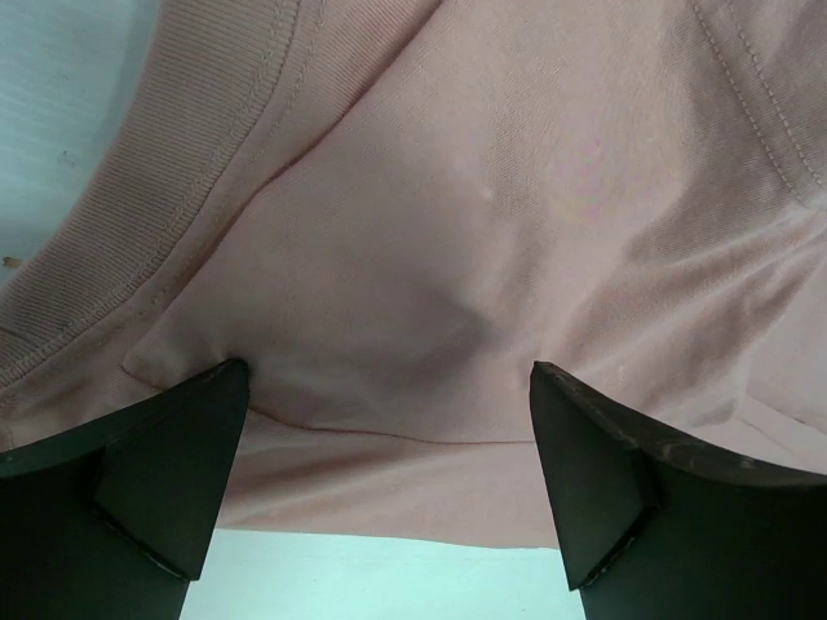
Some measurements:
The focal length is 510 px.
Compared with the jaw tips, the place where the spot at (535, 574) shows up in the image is lower.
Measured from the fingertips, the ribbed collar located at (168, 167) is 0.078 metres away.
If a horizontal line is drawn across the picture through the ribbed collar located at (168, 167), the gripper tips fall below it.
